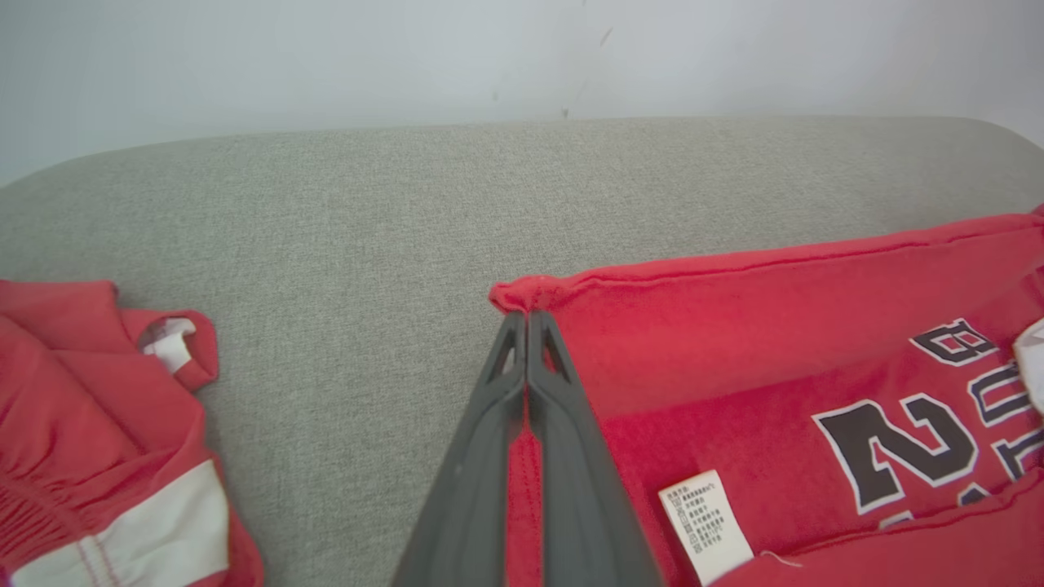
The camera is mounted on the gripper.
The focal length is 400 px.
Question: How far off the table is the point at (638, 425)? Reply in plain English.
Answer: It's 0.000 m up.

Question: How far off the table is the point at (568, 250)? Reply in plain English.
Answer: It's 0.000 m up.

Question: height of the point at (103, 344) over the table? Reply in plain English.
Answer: It's 0.022 m up.

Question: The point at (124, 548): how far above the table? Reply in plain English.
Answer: It's 0.024 m up.

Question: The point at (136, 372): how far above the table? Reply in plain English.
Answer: It's 0.019 m up.

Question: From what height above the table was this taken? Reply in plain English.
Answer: The camera is at 0.158 m.

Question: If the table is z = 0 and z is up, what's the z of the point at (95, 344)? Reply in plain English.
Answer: Its height is 0.023 m.

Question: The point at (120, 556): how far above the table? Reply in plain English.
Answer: Its height is 0.025 m.

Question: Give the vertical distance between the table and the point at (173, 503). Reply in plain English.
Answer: Its height is 0.020 m.

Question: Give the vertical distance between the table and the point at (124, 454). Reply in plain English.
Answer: Its height is 0.020 m.

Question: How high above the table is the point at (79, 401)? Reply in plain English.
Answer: Its height is 0.027 m.

